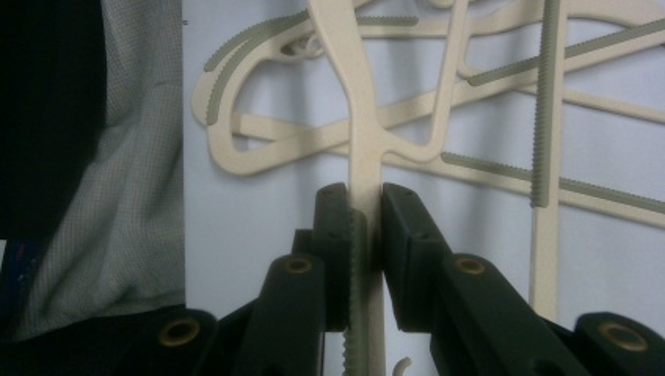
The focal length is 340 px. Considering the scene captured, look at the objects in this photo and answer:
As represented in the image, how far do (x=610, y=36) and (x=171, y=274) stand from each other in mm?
304

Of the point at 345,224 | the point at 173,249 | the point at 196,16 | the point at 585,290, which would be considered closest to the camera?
the point at 345,224

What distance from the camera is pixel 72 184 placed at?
24.2 centimetres

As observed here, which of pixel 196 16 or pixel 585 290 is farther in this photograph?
pixel 196 16

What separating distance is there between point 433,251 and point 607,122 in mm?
172

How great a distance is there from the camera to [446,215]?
0.174 metres

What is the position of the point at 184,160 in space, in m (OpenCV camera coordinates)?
(-0.078, -0.014, 0.180)

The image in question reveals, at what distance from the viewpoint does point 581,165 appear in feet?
0.579

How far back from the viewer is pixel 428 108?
182 mm

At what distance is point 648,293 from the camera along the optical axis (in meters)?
0.165

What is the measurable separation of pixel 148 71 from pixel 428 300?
264mm

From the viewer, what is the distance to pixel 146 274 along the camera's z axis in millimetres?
233

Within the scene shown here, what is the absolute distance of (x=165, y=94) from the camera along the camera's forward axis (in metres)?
0.229

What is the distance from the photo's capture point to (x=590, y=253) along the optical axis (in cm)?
16.9

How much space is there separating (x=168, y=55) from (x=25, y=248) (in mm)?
158

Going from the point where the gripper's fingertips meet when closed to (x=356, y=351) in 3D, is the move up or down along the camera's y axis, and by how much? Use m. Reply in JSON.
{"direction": "down", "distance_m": 0.035}

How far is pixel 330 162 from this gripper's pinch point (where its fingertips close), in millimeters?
70

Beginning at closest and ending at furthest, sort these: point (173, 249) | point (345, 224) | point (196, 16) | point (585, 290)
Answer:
point (345, 224)
point (585, 290)
point (196, 16)
point (173, 249)

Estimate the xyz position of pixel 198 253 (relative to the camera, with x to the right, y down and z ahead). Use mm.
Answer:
(-68, 33, 173)

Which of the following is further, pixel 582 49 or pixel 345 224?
pixel 582 49

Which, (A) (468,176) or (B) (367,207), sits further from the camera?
(A) (468,176)

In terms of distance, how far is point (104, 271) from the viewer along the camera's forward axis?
0.771 feet

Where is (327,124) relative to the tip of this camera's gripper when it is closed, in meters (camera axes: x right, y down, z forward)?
(-0.011, -0.040, 0.071)

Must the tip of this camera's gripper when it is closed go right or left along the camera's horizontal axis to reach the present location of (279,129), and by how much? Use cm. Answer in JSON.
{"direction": "left", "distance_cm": 3.6}

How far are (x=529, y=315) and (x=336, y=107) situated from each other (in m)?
0.148

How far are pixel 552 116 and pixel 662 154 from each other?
0.059 m

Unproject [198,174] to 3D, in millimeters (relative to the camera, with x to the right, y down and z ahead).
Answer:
(-70, -7, 179)
